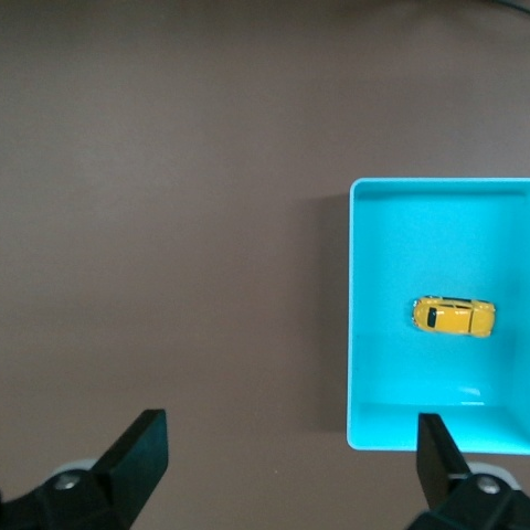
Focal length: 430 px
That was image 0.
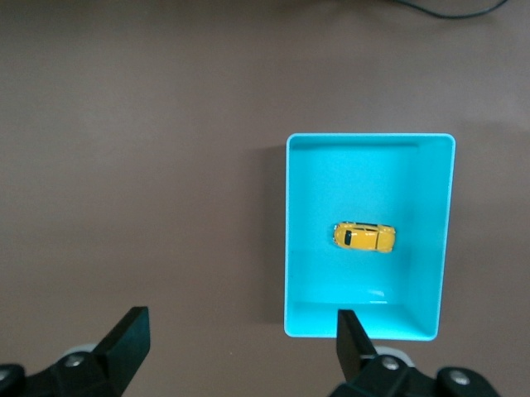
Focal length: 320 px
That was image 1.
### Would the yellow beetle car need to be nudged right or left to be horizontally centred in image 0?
left

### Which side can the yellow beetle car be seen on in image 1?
right

